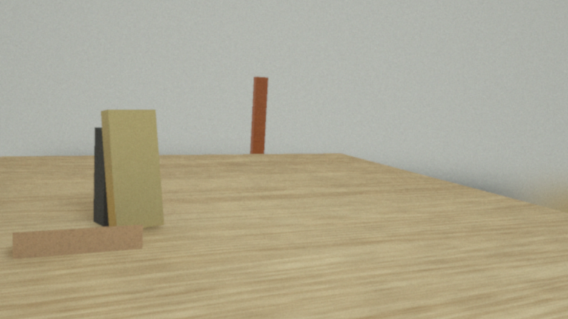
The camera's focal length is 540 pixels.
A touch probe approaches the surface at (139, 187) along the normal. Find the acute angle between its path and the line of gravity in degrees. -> Approx. 79°
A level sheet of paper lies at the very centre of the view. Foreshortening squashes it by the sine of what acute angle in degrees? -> Approx. 8°
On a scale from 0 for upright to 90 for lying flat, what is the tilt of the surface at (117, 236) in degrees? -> Approx. 0°
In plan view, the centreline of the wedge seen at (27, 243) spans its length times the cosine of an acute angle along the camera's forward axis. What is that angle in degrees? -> Approx. 64°
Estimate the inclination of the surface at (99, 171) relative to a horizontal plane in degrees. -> Approx. 90°
